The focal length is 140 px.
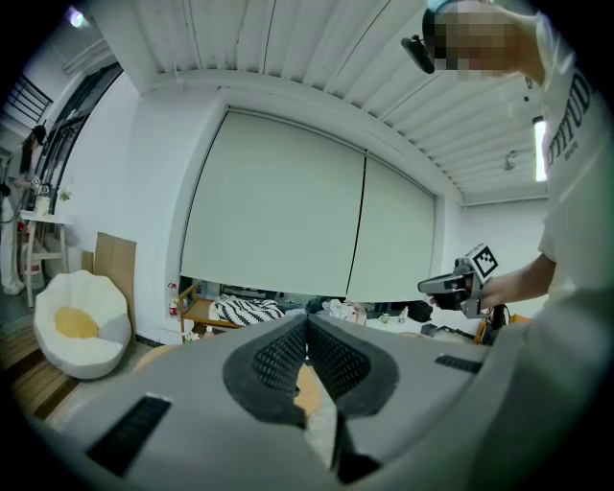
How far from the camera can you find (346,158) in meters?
1.590

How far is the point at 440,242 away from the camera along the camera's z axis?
81.68 inches

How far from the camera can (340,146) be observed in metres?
1.560

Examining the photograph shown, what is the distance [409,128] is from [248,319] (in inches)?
105.88

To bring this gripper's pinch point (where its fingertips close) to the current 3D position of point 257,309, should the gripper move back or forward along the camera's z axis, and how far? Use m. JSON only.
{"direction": "forward", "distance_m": 0.910}

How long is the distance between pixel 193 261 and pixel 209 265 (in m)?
0.166

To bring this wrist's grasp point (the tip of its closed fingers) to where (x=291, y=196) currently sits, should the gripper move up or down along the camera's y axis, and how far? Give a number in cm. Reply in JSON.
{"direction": "up", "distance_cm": 55.4}

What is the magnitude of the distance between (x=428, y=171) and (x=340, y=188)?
1697 millimetres

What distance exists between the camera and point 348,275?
64.16 inches

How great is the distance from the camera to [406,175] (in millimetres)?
1925

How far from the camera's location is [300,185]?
56.22 inches

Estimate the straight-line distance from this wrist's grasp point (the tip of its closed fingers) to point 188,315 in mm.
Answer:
1062

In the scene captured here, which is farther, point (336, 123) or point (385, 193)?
point (385, 193)

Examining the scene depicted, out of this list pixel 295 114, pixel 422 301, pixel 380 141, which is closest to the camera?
pixel 295 114

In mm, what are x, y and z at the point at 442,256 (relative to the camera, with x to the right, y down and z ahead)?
(2356, 187, 2010)

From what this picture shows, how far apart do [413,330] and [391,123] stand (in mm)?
2958

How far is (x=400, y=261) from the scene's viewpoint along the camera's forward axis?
75.00 inches

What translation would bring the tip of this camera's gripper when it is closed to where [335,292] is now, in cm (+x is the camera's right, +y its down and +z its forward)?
(29.4, 48.1, 147.2)

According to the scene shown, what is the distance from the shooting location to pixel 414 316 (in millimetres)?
1953

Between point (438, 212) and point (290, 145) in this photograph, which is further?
point (438, 212)

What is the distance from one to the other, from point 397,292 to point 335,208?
1.561 metres

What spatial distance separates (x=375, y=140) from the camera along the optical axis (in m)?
1.492

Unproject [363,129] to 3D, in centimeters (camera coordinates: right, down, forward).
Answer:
(64.7, -138.3, 139.3)

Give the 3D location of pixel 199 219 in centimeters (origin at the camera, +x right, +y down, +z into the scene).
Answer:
(-101.7, -25.0, 114.9)

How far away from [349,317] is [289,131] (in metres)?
2.160

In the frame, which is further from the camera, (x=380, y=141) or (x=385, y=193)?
(x=385, y=193)

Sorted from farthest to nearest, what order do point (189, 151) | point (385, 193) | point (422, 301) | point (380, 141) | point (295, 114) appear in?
point (422, 301)
point (385, 193)
point (380, 141)
point (295, 114)
point (189, 151)
